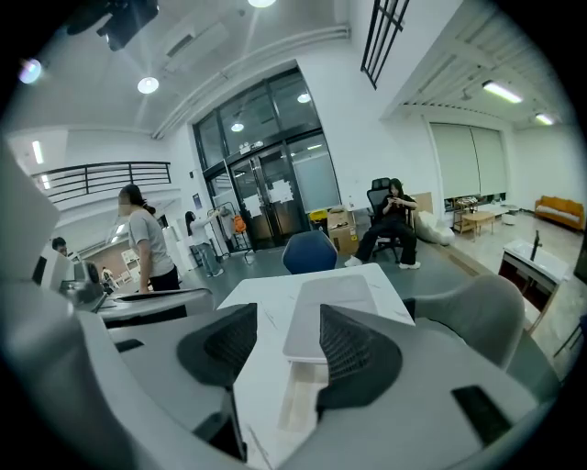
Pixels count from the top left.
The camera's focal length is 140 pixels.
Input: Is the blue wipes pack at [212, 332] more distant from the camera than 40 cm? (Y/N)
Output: not found
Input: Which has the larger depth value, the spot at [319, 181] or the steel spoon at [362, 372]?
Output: not in this picture
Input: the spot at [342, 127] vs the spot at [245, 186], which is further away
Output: the spot at [245, 186]
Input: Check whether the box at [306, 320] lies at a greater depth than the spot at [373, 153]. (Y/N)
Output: N
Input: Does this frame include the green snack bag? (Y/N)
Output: N
